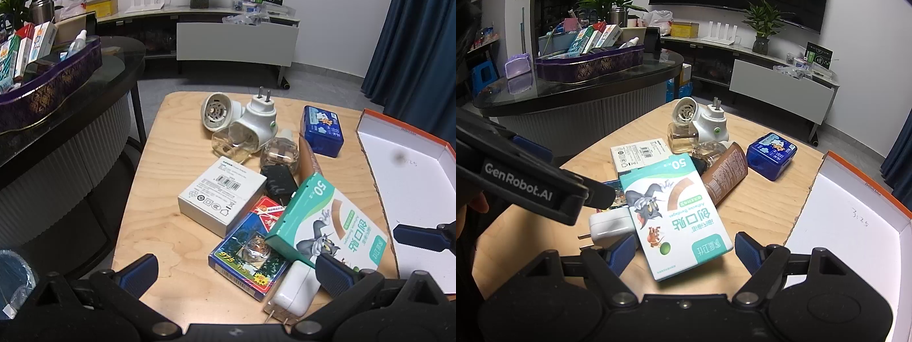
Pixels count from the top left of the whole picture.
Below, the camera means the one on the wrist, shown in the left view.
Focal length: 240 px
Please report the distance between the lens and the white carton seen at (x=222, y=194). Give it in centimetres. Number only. 23.1
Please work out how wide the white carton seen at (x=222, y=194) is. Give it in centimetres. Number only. 6.1
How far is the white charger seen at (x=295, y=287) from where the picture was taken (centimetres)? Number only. 16.4
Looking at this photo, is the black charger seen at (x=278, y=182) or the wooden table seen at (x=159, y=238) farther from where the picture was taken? black charger
